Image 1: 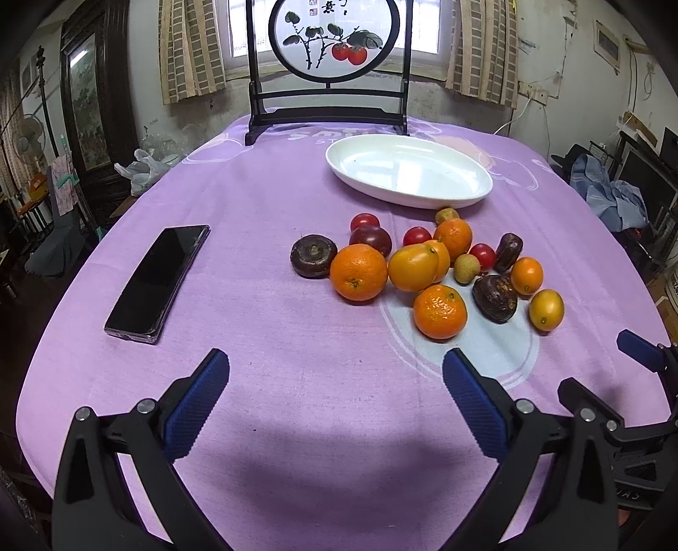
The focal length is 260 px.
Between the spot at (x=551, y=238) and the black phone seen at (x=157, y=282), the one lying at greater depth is the spot at (x=551, y=238).
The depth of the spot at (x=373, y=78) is 0.892m.
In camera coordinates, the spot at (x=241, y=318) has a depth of 0.204m.
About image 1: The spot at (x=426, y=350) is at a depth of 0.184m.
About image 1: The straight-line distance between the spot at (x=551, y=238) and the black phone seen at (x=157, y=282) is 0.504m.
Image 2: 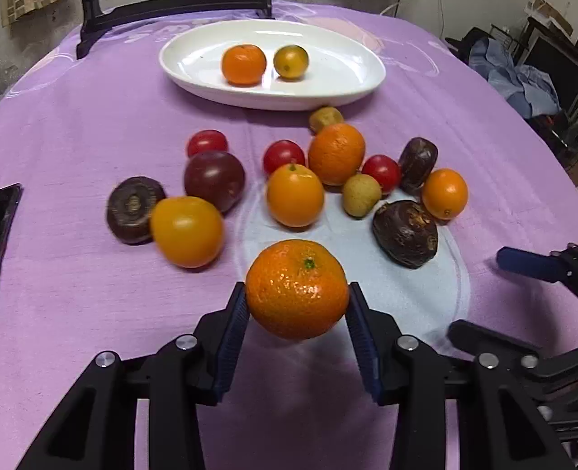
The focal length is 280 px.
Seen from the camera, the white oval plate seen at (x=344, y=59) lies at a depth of 0.311m.
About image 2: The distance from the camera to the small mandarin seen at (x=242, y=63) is 0.223m.
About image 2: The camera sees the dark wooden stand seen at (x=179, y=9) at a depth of 0.350m.
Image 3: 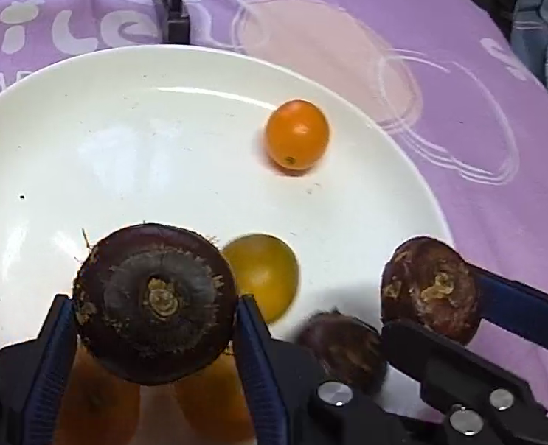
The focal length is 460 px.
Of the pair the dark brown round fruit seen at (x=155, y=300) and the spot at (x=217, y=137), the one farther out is the spot at (x=217, y=137).
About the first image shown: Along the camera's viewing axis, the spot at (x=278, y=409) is 0.155m out.
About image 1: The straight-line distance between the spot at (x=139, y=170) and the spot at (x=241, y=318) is 1.202m.
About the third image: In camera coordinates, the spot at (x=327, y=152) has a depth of 0.272m.
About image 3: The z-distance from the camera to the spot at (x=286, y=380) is 0.091m.
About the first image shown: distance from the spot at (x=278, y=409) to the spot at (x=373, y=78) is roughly 1.240m
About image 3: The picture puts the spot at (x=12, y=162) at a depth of 0.199m.
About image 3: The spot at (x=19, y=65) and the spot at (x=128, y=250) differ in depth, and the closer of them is the spot at (x=128, y=250).
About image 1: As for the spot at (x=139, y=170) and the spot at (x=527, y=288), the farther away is the spot at (x=139, y=170).
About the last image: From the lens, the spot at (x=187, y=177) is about 0.240m away.
